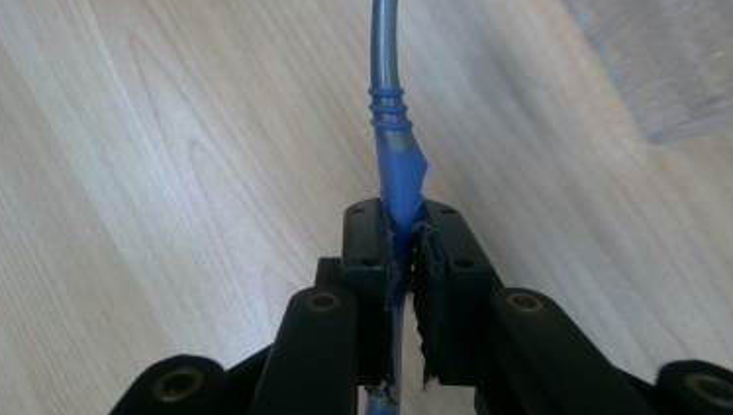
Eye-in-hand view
How much farther the metal utensil at (394, 167) is than the point at (541, 347) from the camera: 1.4 in.
As far as I can tell, the point at (637, 143) is 6.8 in from the camera.
The Euclidean distance from the point at (302, 2) to the metal utensil at (394, 167) measures 4.4 in.
The direct distance between the point at (637, 143) and the point at (91, 267) works out to 8.8 in.
The point at (302, 2) is at a depth of 6.8 in.
From the point at (118, 235) to the point at (410, 106) it is 5.0 in.
The straight-line distance between the point at (541, 347) and the point at (236, 120) is 5.7 in.
The camera depth at the point at (410, 106) is 6.8 in.
